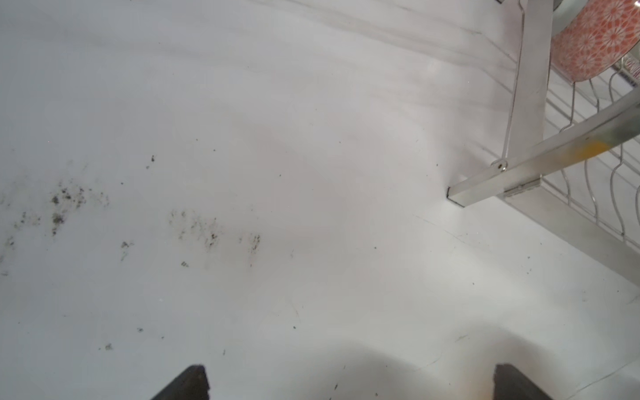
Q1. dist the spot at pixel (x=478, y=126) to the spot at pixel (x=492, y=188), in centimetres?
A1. 9 cm.

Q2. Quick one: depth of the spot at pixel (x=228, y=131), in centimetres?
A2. 21 cm.

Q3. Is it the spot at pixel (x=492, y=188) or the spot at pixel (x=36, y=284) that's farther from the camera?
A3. The spot at pixel (x=492, y=188).

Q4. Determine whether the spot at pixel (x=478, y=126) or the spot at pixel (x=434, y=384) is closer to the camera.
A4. The spot at pixel (x=434, y=384).

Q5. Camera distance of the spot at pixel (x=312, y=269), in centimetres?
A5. 20 cm.

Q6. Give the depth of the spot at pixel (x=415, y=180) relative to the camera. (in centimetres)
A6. 24 cm.

